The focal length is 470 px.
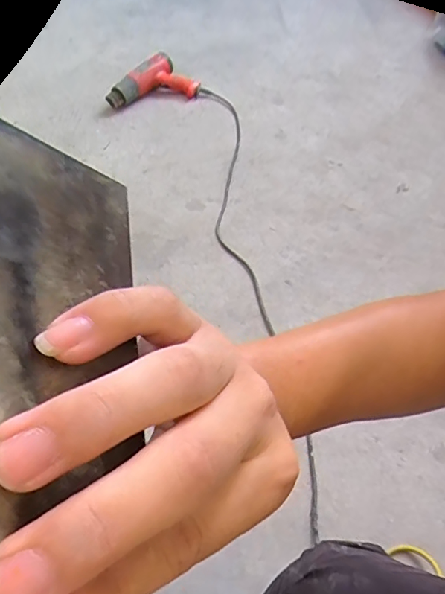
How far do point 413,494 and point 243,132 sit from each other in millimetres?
991

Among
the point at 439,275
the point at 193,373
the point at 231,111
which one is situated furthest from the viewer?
the point at 231,111

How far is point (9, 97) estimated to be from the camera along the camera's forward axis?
1420mm

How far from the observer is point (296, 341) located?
0.883ft

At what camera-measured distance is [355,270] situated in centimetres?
99.6

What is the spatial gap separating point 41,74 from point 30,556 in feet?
5.464

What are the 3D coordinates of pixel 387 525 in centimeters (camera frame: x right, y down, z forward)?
(24.5, 34.0, 70.5)

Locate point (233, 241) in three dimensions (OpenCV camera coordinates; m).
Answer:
(0.024, -0.122, 1.045)

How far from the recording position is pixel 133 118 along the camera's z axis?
4.423ft

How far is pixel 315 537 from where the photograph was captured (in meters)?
0.682

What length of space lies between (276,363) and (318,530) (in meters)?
0.545

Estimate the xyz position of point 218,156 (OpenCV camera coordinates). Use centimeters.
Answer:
(-1.1, -37.2, 125.9)

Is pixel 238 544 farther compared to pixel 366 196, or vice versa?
pixel 366 196

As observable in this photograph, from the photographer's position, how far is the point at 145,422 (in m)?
0.122

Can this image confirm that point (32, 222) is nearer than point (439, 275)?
Yes

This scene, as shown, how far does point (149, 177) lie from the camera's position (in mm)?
1190

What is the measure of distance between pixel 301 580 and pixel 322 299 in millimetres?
585

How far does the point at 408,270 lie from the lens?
39.67 inches

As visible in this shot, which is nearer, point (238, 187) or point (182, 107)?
point (238, 187)

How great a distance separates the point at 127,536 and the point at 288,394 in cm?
14.6

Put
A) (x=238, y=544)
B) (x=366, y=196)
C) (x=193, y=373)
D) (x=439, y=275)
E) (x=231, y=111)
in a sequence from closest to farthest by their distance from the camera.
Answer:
(x=193, y=373) < (x=238, y=544) < (x=439, y=275) < (x=366, y=196) < (x=231, y=111)

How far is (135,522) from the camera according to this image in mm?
110

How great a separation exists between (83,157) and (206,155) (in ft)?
1.085
